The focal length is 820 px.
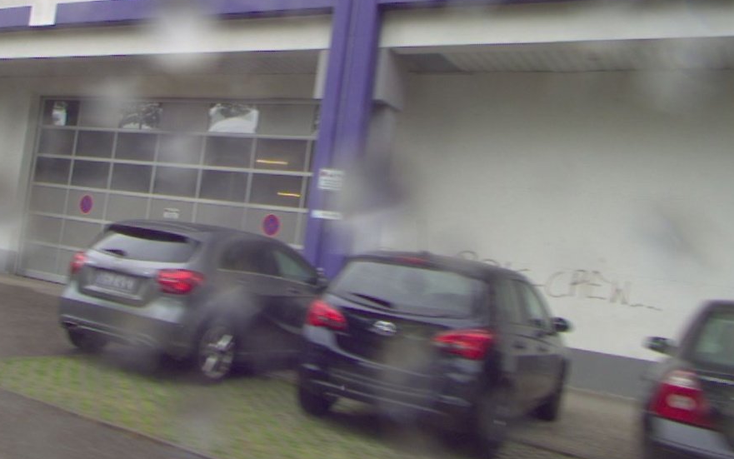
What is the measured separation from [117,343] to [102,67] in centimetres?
1049

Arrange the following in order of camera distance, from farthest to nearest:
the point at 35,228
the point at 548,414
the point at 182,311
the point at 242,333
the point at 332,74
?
the point at 35,228 → the point at 332,74 → the point at 548,414 → the point at 242,333 → the point at 182,311

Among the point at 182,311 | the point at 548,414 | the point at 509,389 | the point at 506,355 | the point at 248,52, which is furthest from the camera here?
the point at 248,52

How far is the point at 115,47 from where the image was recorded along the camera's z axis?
14.9 metres

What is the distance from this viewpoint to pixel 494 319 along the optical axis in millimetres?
6359

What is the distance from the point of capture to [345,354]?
21.9 feet

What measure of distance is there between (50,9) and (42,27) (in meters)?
0.38

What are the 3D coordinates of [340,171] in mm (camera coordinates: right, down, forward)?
(-405, -829, 12158)

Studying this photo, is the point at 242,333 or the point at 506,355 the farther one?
the point at 242,333

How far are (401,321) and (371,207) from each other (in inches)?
244

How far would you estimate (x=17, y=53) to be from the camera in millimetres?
16083

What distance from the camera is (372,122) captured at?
12.5 metres

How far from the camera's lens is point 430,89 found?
1412cm

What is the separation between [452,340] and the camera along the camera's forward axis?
248 inches

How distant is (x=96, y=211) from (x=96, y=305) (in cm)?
1078

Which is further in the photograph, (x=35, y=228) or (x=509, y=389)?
(x=35, y=228)

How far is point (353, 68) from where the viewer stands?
12.3m

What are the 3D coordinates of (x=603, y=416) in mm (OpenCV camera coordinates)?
(2602, 2022, 9734)

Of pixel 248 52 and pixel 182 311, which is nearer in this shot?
pixel 182 311

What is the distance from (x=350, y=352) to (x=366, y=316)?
30 cm

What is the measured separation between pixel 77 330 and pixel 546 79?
860 cm

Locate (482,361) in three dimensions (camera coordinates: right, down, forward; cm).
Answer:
(83, 93, 620)

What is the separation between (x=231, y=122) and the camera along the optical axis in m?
22.4
